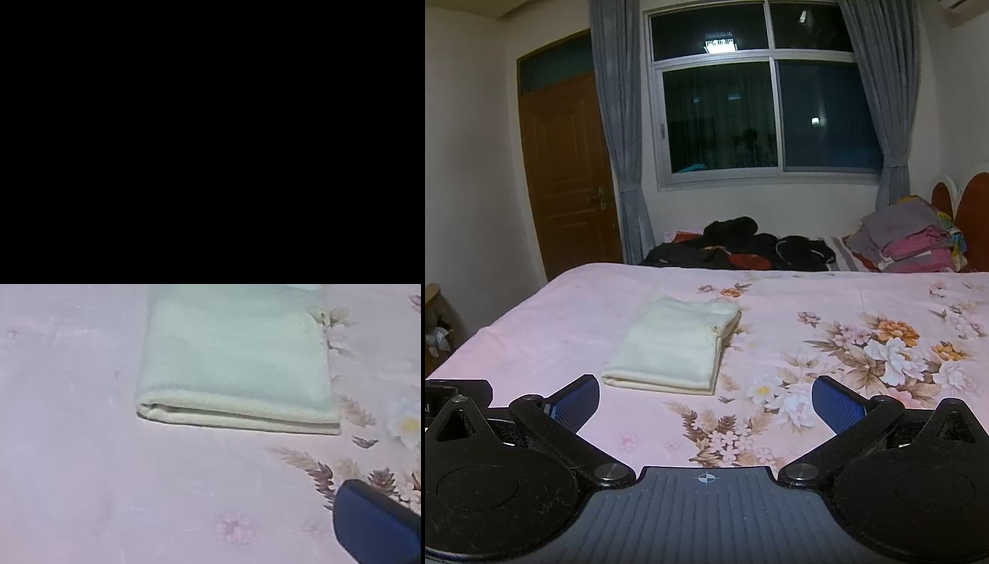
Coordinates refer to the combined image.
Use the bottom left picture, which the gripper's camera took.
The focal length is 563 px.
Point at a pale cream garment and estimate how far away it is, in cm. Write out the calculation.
Position in the image: (238, 352)
Edges: (146, 333), (328, 349)
Apparent size = sqrt((328 - 146)**2 + (349 - 333)**2) = 183 px
True size ~ 18.4 cm
Depth = focal length * true size / apparent size = 563 * 18.4 / 183 = 56.6 cm
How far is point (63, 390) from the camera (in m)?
0.519
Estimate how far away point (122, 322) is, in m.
0.614
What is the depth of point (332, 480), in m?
0.439
